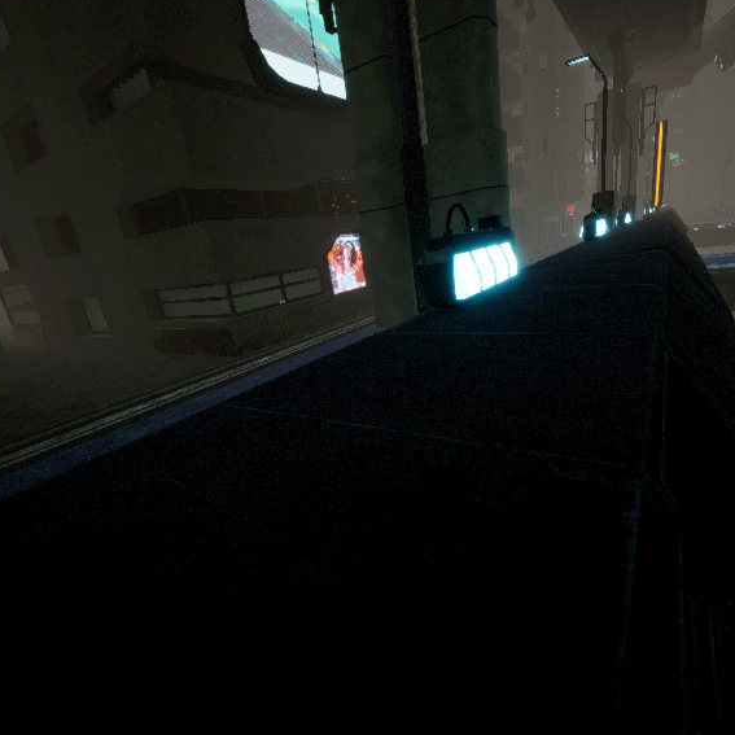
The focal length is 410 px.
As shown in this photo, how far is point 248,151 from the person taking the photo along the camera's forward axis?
1146 cm

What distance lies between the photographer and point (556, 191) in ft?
123

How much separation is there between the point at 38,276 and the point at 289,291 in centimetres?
1160

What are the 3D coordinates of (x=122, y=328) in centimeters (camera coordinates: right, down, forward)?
(-845, -137, 1473)

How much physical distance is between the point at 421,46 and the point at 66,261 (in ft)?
50.9

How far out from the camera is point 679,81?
4088cm

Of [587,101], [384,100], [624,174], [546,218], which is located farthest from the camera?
[587,101]

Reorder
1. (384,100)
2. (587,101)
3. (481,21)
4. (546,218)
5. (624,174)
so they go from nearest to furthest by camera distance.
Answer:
(481,21)
(384,100)
(624,174)
(546,218)
(587,101)

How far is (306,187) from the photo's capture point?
15.2 metres

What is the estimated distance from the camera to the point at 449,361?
1463mm

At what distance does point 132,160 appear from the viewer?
1137 centimetres

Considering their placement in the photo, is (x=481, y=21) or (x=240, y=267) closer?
(x=481, y=21)

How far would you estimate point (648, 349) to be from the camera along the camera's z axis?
1269 millimetres

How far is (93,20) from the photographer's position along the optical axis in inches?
413

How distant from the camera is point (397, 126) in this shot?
5.62 meters

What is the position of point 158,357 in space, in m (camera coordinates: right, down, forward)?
(-6.43, -0.34, 13.10)

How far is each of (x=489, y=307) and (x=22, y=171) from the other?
19255 mm

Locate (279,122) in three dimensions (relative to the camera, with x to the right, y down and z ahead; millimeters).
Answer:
(-2527, -7122, 12283)

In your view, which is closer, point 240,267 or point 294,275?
point 240,267

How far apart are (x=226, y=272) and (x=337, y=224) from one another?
499 centimetres

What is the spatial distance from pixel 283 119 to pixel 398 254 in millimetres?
8968

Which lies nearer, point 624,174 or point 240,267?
point 240,267

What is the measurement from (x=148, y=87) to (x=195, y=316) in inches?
231
